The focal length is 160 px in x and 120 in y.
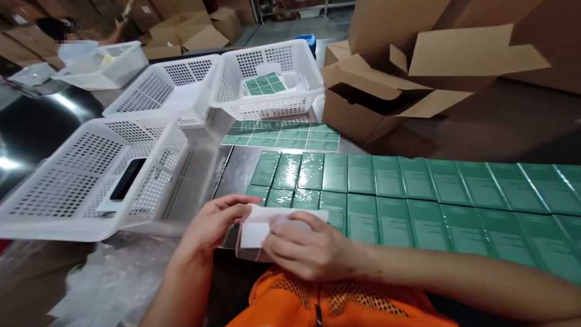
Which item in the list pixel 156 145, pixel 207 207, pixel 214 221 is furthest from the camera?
pixel 156 145

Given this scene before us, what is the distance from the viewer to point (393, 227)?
0.29m

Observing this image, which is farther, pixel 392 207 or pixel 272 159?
pixel 272 159

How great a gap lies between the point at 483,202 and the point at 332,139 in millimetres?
323

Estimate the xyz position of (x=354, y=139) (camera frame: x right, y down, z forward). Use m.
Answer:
(0.163, -0.082, 0.447)

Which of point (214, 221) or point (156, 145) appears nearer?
point (214, 221)

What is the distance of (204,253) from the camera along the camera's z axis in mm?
212

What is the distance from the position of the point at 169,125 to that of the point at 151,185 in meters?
0.20

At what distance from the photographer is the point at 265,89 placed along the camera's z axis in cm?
62.1

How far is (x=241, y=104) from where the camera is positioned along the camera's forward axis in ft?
1.48

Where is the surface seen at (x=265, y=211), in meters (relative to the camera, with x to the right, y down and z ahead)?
(-0.041, 0.101, 0.253)

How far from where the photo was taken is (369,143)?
16.85 inches

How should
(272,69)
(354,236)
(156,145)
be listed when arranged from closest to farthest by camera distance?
(354,236)
(156,145)
(272,69)

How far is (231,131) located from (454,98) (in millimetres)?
520

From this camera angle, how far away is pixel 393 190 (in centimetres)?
33.5

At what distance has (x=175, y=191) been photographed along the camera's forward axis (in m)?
0.43

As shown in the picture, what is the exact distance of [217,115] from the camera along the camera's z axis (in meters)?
0.61

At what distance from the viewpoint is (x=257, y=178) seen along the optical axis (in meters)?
0.37

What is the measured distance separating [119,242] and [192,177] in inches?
22.96

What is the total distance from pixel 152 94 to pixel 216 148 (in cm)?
39.1

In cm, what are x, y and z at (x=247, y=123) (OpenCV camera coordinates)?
(-14.0, -17.0, 52.5)

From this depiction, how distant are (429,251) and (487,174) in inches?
11.22

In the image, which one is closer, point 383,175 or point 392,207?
point 392,207
